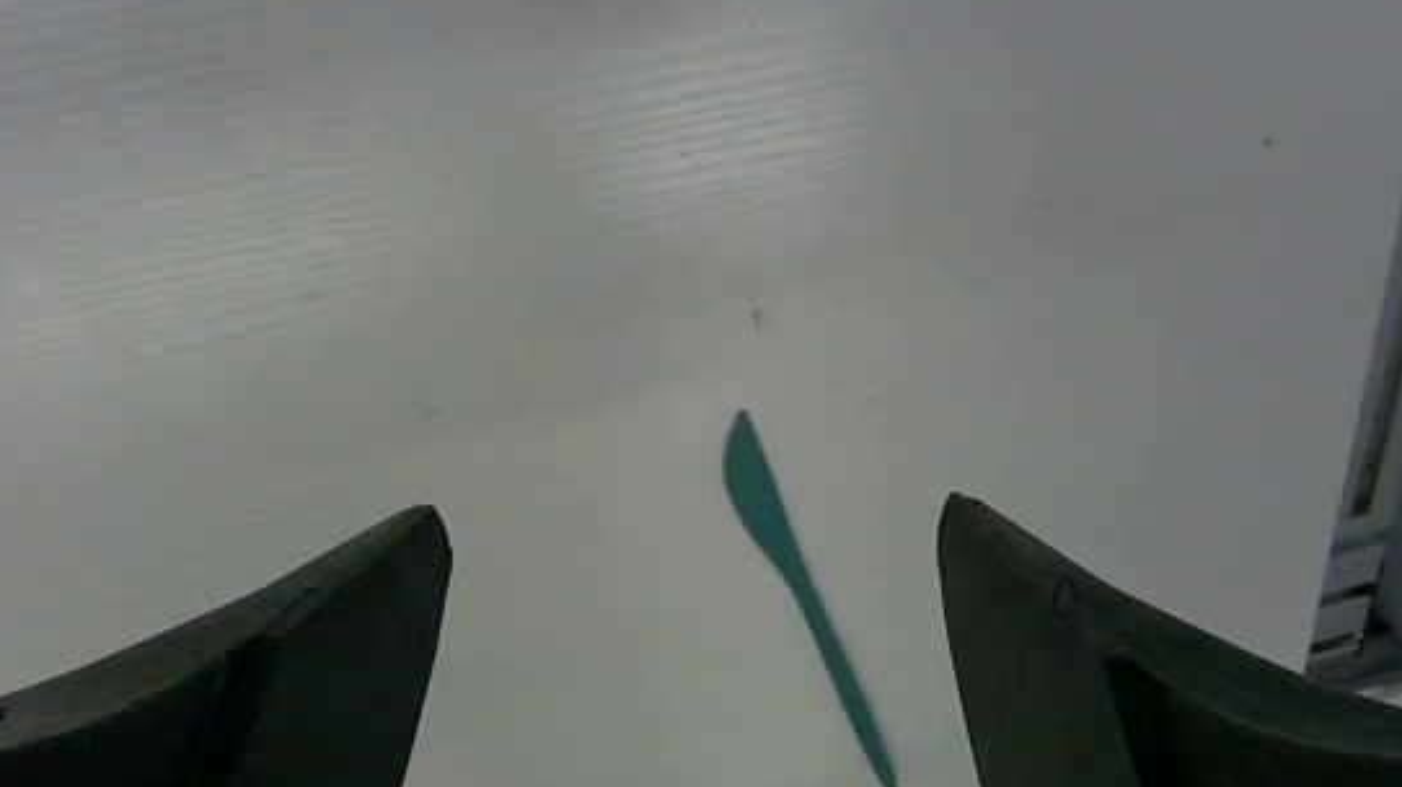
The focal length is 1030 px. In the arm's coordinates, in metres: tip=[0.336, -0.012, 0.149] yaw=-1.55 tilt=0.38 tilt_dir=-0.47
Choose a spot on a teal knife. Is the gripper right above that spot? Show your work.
Teal knife: at (748, 472)
Spot straight below the gripper: (613, 215)
Error right in the image ≈ 0.035 m
Error up in the image ≈ -0.086 m
Image right, in the arm's axes = (cos(yaw), sin(yaw)) = (cos(-1.55), sin(-1.55)) = (0.021, -1.000)
Image up, in the arm's axes = (-sin(yaw), cos(yaw)) = (1.000, 0.021)
Move = error right * image right + error up * image up = 0.035 * (0.021, -1.000) + (-0.086) * (1.000, 0.021) = (-0.085, -0.037) m
Goal = tip + move = (0.336, -0.012) + (-0.085, -0.037) = (0.251, -0.049) m
Length of the move = sqrt((-0.085)^2 + (-0.037)^2) = 0.093 m
Lined up (within 0.02 m)? 0.093 >= 0.02, so no
